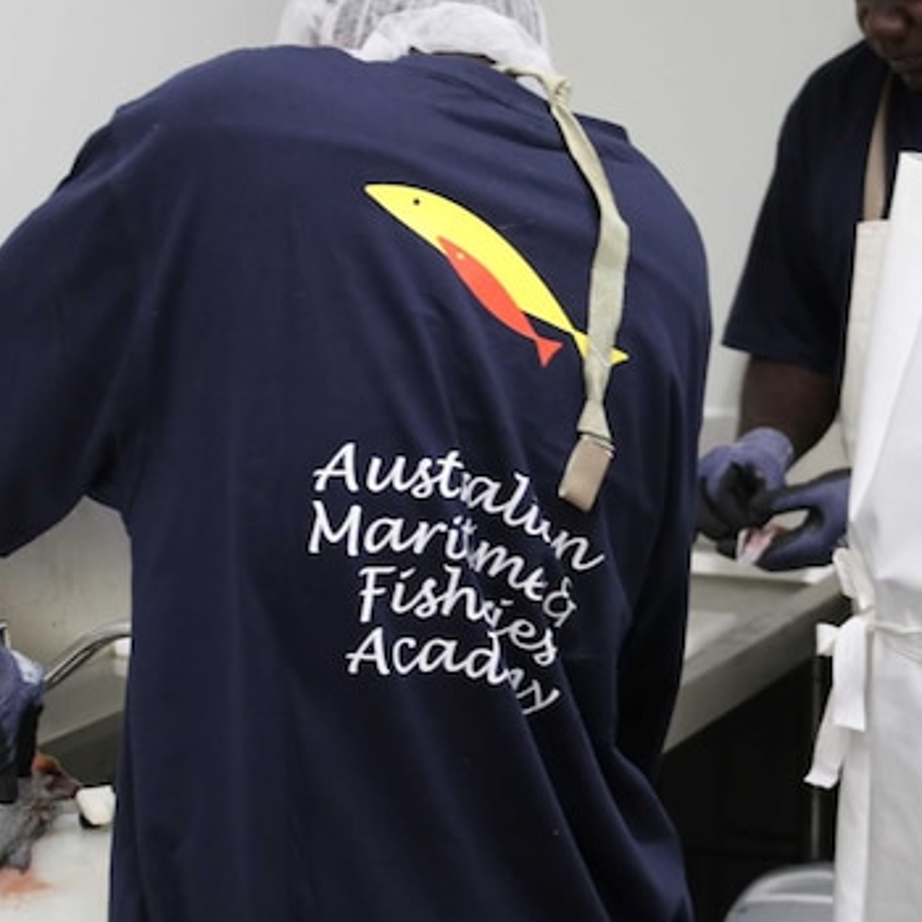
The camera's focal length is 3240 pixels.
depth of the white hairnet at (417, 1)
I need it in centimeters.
264 cm
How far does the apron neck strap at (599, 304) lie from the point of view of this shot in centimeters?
250 cm
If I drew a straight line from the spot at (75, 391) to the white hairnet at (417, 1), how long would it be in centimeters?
45 cm
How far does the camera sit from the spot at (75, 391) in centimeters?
247 cm
